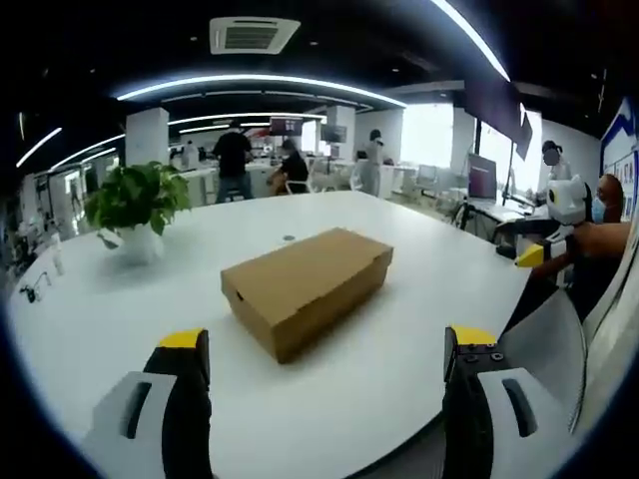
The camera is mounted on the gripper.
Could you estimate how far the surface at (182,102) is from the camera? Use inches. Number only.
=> 143.8
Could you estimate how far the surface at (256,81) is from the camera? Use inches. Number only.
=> 141.7
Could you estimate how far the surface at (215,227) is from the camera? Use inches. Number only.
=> 29.0
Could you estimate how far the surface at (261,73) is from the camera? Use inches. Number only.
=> 122.2
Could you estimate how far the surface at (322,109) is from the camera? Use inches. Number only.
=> 241.1
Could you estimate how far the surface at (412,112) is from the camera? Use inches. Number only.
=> 185.8
